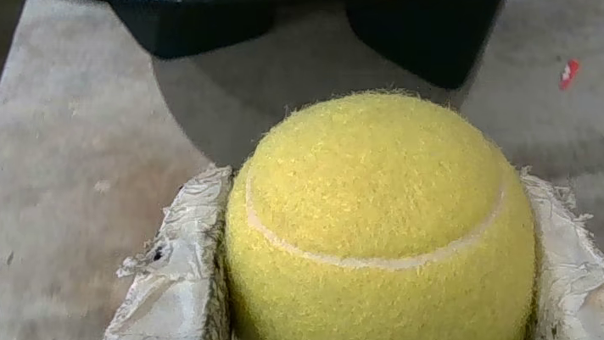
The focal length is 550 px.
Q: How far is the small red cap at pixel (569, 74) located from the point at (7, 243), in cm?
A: Approximately 91.7cm.
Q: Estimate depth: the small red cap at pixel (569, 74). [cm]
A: Approximately 87.6cm.
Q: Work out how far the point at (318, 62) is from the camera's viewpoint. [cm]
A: Approximately 95.3cm.
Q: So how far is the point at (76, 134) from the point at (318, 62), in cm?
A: Approximately 42.3cm.
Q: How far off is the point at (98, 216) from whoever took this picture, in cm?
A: Approximately 83.9cm.
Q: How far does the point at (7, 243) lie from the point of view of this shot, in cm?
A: Approximately 83.4cm.
